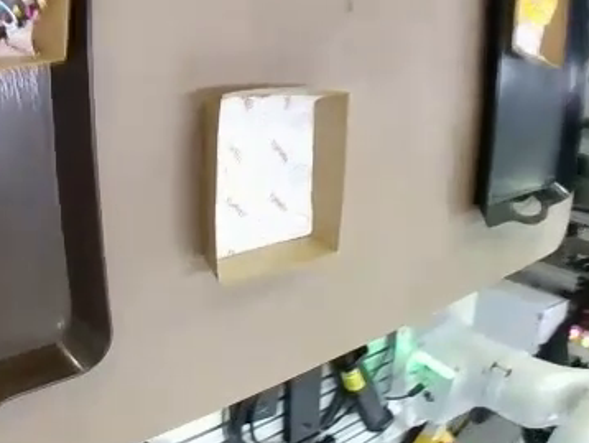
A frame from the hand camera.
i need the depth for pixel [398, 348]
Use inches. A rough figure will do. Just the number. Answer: 38
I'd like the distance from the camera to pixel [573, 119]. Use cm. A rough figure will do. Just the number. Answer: 85
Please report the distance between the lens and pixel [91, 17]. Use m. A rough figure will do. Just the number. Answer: 0.36
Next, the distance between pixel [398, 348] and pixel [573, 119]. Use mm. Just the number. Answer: 464
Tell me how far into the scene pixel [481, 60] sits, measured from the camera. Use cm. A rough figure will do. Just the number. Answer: 66
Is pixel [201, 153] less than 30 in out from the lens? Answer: Yes.
